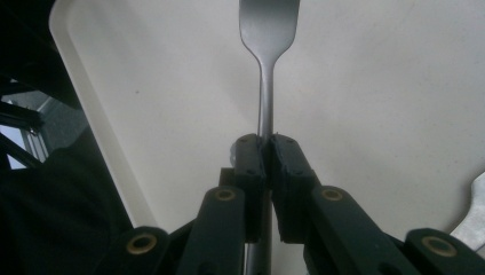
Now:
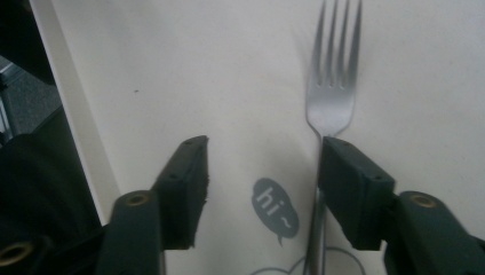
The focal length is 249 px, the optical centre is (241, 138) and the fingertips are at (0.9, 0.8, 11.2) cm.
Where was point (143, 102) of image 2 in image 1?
[144, 100]
